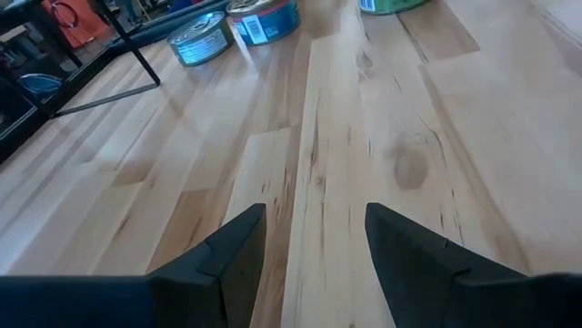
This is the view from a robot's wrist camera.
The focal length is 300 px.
I need to line up with the silver-lidded tin at 201,40. How far sideways?
Answer:
Just about 0.125 meters left.
Suppose you drive the end effector forward by 0.1 meters. Would you still come up short of the blue tin at 265,18? (yes/no)
Answer:
yes
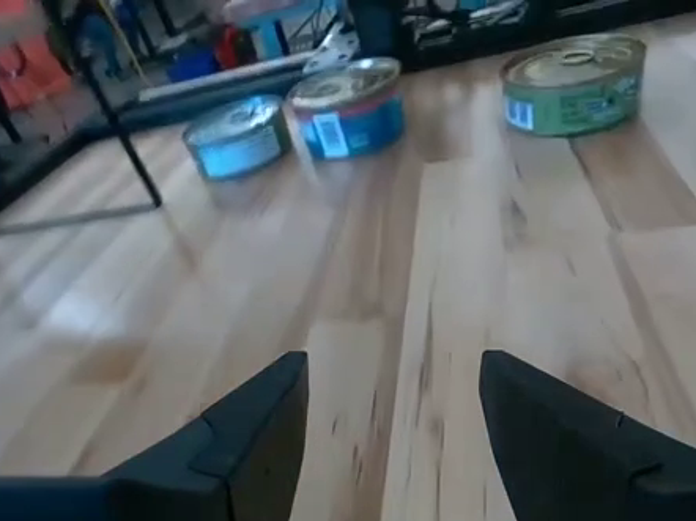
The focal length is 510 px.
I need to line up with the silver-lidded tin at 236,139. How far sideways?
Answer:
Just about 0.100 meters left.
Suppose you drive the end effector forward by 0.5 meters. Would you still come up short of the silver-lidded tin at 236,139? (yes/no)
Answer:
no
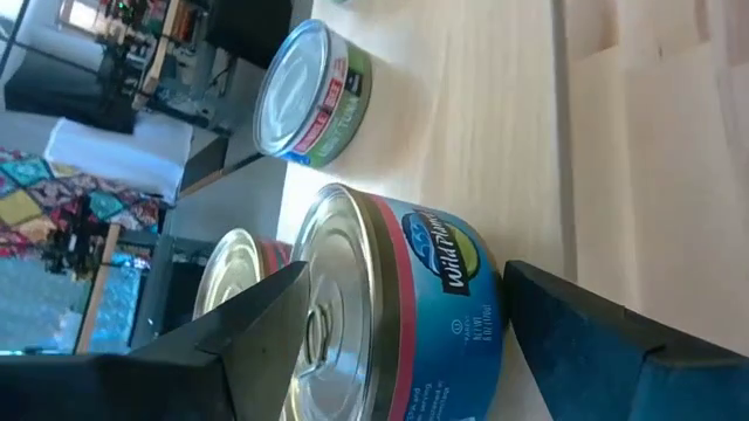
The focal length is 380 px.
I need to line up with the green-labelled tin at 313,99. How far sideways?
Answer:
Just about 0.045 meters left.
Suppose you drive the end effector forward by 0.06 meters. Would you still come up short of the green-labelled tin at 313,99? (yes/no)
Answer:
yes
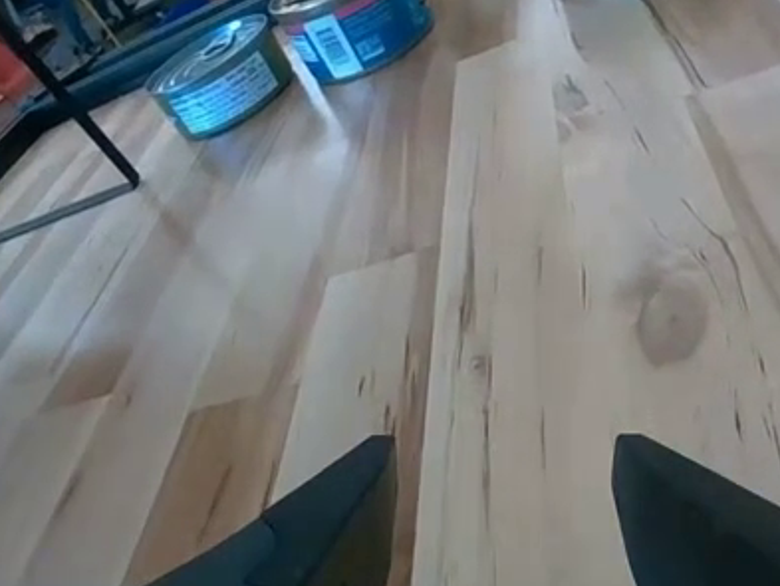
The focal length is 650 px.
I need to line up with the blue tin at 352,30. How far sideways?
Answer:
Just about 0.065 meters left.
Suppose you drive the end effector forward by 0.23 meters. Would you still come up short of the silver-lidded tin at 223,78? (yes/no)
Answer:
yes
